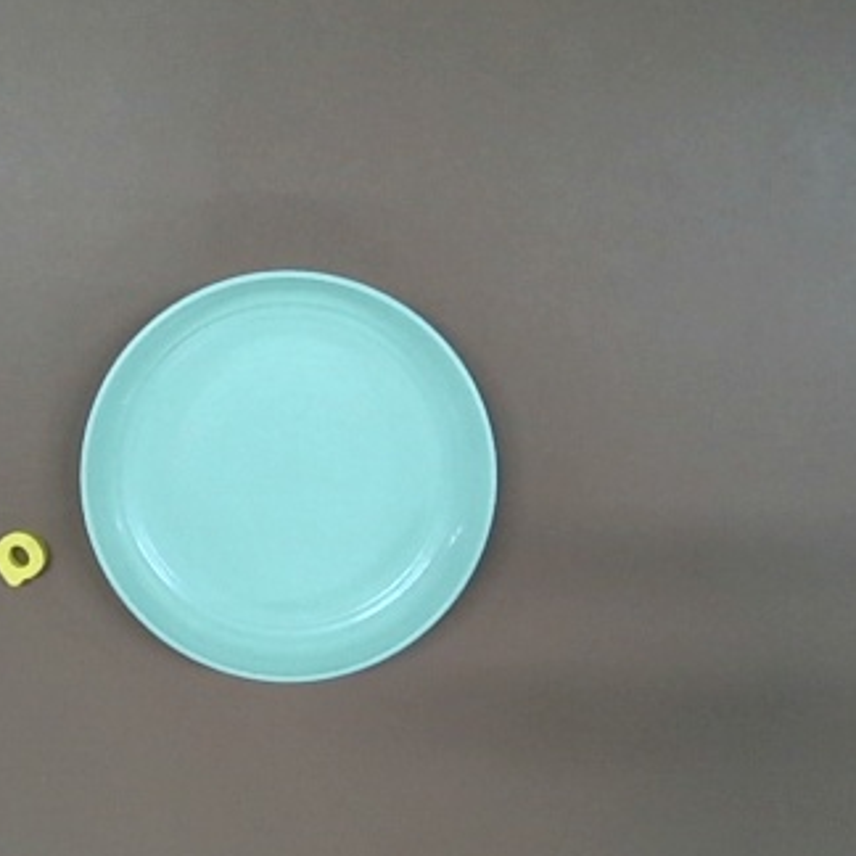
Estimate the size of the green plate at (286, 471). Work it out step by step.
Physical size ≈ 19.8 cm
Opposite edges: (83, 476), (495, 476)
Apparent size = 495 − 83 = 412 px
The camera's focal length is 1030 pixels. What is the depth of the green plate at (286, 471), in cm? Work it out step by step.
Depth = focal length × physical size / apparent size = 1030 × 19.8 / 412 = 49.5 cm
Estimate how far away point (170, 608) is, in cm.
51.5
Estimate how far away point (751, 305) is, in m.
0.493
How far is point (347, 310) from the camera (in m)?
0.482
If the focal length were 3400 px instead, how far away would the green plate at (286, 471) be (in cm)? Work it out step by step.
Depth = focal length × physical size / apparent size = 3400 × 19.8 / 412 = 163.4 cm
